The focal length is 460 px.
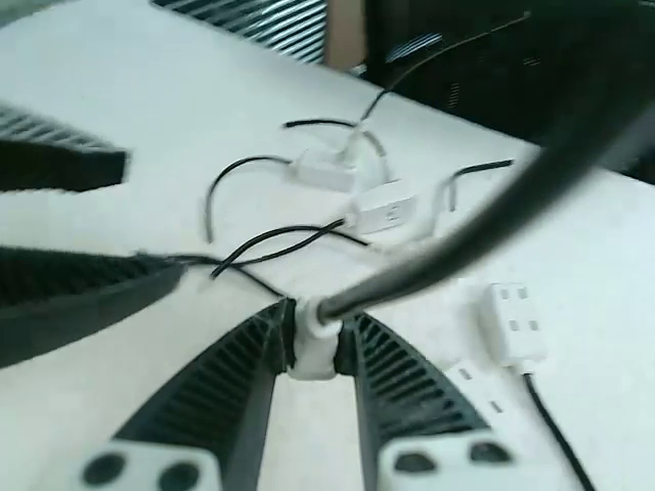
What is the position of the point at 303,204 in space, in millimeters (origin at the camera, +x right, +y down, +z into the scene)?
(-27, -33, 370)

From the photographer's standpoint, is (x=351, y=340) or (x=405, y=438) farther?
(x=351, y=340)

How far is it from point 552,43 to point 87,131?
1.617 feet

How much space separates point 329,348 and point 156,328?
0.647 ft

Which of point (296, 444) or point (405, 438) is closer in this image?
point (405, 438)

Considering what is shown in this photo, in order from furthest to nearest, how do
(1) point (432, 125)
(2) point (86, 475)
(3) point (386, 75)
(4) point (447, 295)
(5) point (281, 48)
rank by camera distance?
1. (5) point (281, 48)
2. (3) point (386, 75)
3. (1) point (432, 125)
4. (4) point (447, 295)
5. (2) point (86, 475)

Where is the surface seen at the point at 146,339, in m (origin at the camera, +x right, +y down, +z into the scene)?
(-0.115, 0.057, 0.280)

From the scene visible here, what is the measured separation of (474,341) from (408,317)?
43mm

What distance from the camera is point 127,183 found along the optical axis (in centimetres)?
37.7

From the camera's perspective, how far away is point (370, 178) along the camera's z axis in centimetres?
39.5

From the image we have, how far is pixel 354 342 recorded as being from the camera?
0.12m

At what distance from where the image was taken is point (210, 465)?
7.1 cm

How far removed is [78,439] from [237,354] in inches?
7.44

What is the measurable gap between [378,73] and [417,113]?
281 mm

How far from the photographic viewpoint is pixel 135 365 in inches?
10.55

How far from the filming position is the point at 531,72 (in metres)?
0.55

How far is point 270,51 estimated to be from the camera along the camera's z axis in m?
0.55

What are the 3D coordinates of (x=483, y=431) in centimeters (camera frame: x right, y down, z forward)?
(2.5, 3.2, 8.0)

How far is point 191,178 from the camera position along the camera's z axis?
15.16 inches

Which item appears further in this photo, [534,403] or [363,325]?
[534,403]

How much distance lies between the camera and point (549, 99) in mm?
551

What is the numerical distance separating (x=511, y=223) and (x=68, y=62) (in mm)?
588

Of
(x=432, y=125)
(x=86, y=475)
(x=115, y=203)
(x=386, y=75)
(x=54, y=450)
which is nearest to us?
(x=86, y=475)
